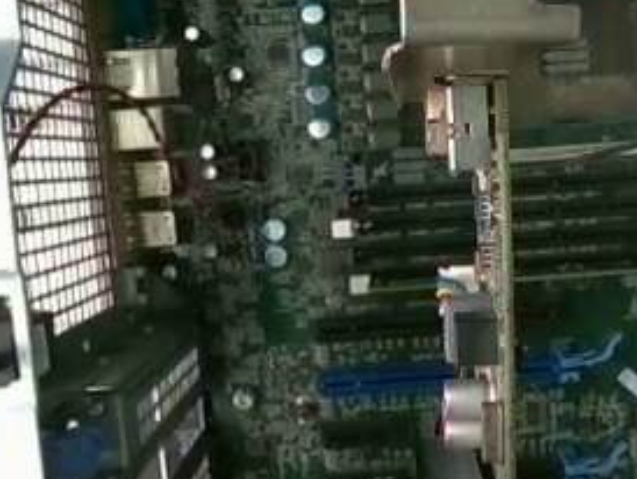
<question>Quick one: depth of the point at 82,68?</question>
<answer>30.4 cm</answer>
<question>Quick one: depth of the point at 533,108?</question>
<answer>33.4 cm</answer>
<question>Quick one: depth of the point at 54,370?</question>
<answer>25.8 cm</answer>
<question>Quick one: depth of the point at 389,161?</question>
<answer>34.1 cm</answer>
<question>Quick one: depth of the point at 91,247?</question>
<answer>30.0 cm</answer>
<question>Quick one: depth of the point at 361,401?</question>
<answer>35.1 cm</answer>
